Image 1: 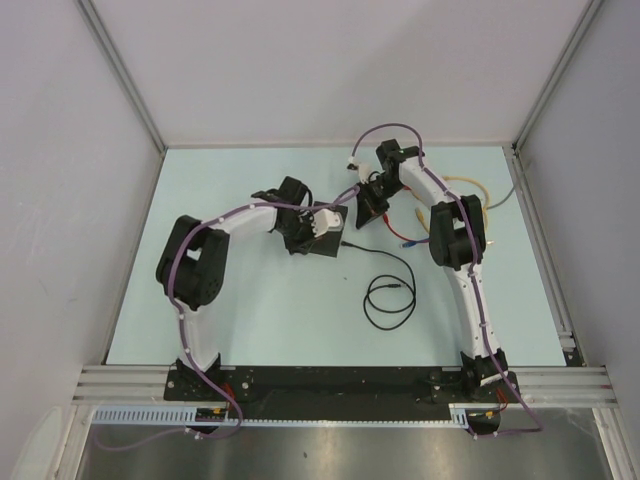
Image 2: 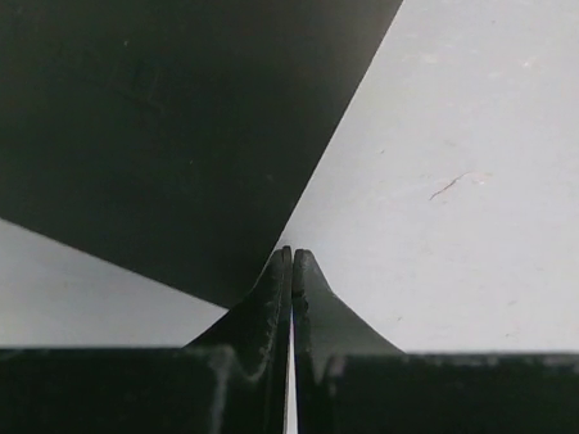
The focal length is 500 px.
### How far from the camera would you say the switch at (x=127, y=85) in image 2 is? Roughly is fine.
about 12 centimetres

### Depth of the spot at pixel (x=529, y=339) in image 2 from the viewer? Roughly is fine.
about 17 centimetres

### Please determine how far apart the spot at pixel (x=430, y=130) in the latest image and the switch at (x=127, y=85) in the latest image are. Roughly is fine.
about 9 centimetres

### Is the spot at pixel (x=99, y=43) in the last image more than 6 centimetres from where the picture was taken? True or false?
true

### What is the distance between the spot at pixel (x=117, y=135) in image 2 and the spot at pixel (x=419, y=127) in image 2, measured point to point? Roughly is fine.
about 8 centimetres

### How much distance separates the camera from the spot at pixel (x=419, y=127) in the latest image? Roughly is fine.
about 15 centimetres

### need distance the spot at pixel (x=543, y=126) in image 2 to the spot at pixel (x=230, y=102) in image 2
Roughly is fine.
about 9 centimetres

